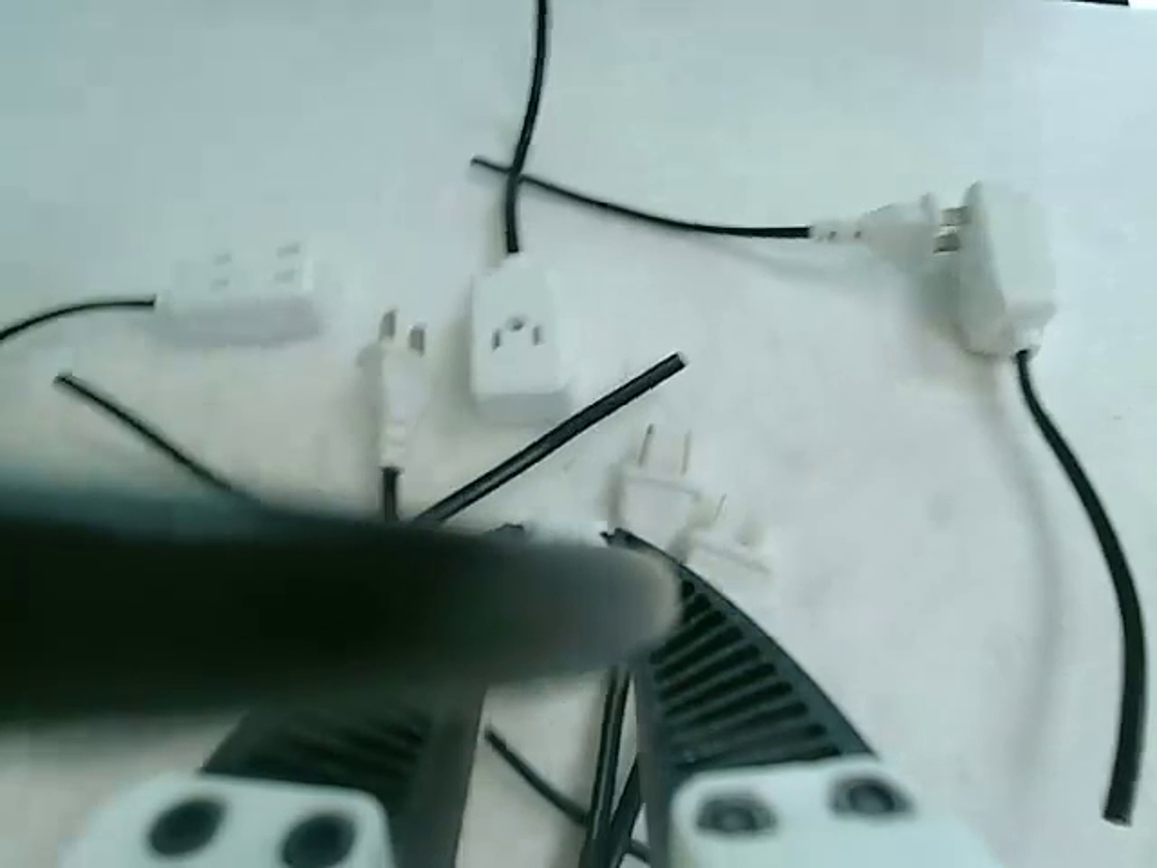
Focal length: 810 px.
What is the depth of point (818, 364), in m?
0.256
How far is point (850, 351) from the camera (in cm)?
25.8
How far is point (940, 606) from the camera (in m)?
0.215
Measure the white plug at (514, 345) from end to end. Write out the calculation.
Physical span ≈ 5.1 cm
Opposite edges: (501, 264), (527, 422)
Span in the image = √((527 - 501)² + (422 - 264)²) = 160 px
